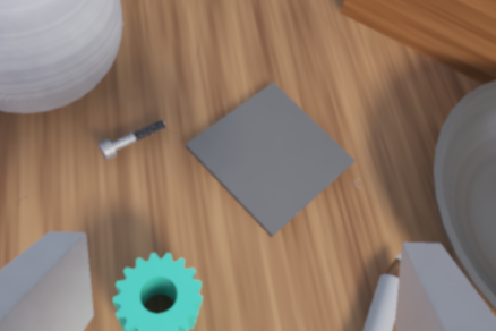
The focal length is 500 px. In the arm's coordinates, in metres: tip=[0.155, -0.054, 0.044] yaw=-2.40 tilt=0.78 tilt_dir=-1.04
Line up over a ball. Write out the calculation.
Ball: pixel (51, 23)
Going straight down, the gripper lands at: (215, 329)
Gap right in the image ≈ -0.061 m
Gap up in the image ≈ 0.073 m
Image right, in the arm's axes = (cos(yaw), sin(yaw)) = (cos(-2.40), sin(-2.40)) = (-0.737, -0.675)
Image up, in the arm's axes = (-sin(yaw), cos(yaw)) = (0.675, -0.737)
Move = gap right × image right + gap up × image up = -0.061 × (-0.737, -0.675) + 0.073 × (0.675, -0.737) = (0.094, -0.013) m
Target = tip + move = (0.155, -0.054) + (0.094, -0.013) = (0.249, -0.067) m
Distance to move = √(0.094² + (-0.013)²) = 0.095 m
Already lined up (within 0.02 m)? 0.095 ≥ 0.02, so no
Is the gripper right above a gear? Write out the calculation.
Gear: pixel (150, 286)
Going straight down, the gripper lands at: (215, 329)
Gap right in the image ≈ -0.023 m
Gap up in the image ≈ 0.009 m
Image right, in the arm's axes = (cos(yaw), sin(yaw)) = (cos(-2.40), sin(-2.40)) = (-0.737, -0.675)
Image up, in the arm's axes = (-sin(yaw), cos(yaw)) = (0.675, -0.737)
Move = gap right × image right + gap up × image up = -0.023 × (-0.737, -0.675) + 0.009 × (0.675, -0.737) = (0.023, 0.009) m
Target = tip + move = (0.155, -0.054) + (0.023, 0.009) = (0.178, -0.045) m
Distance to move = √(0.023² + 0.009²) = 0.025 m
Lined up (within 0.02 m)? 0.025 ≥ 0.02, so no
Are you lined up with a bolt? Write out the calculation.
Bolt: pixel (128, 139)
Going straight down, the gripper lands at: (215, 329)
Gap right in the image ≈ -0.040 m
Gap up in the image ≈ 0.065 m
Image right, in the arm's axes = (cos(yaw), sin(yaw)) = (cos(-2.40), sin(-2.40)) = (-0.737, -0.675)
Image up, in the arm's axes = (-sin(yaw), cos(yaw)) = (0.675, -0.737)
Move = gap right × image right + gap up × image up = -0.040 × (-0.737, -0.675) + 0.065 × (0.675, -0.737) = (0.073, -0.021) m
Target = tip + move = (0.155, -0.054) + (0.073, -0.021) = (0.228, -0.075) m
Distance to move = √(0.073² + (-0.021)²) = 0.076 m
Lined up (within 0.02 m)? 0.076 ≥ 0.02, so no
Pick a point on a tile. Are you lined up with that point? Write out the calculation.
Tile: pixel (270, 158)
Going straight down, the gripper lands at: (215, 329)
Gap right in the image ≈ 0.015 m
Gap up in the image ≈ 0.066 m
Image right, in the arm's axes = (cos(yaw), sin(yaw)) = (cos(-2.40), sin(-2.40)) = (-0.737, -0.675)
Image up, in the arm's axes = (-sin(yaw), cos(yaw)) = (0.675, -0.737)
Move = gap right × image right + gap up × image up = 0.015 × (-0.737, -0.675) + 0.066 × (0.675, -0.737) = (0.033, -0.059) m
Target = tip + move = (0.155, -0.054) + (0.033, -0.059) = (0.188, -0.113) m
Distance to move = √(0.033² + (-0.059)²) = 0.068 m
Lined up (within 0.02 m)? 0.068 ≥ 0.02, so no
